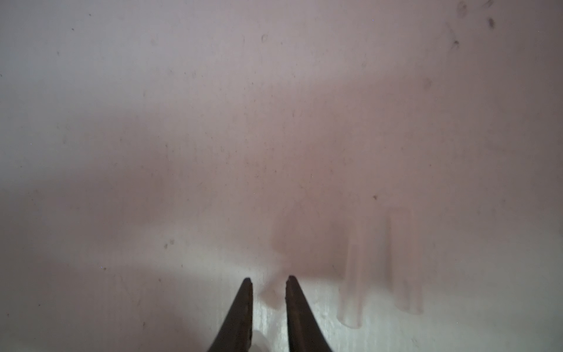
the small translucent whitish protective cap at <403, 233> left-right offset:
right: 7.0 cm
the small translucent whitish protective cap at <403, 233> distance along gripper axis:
1.9 cm
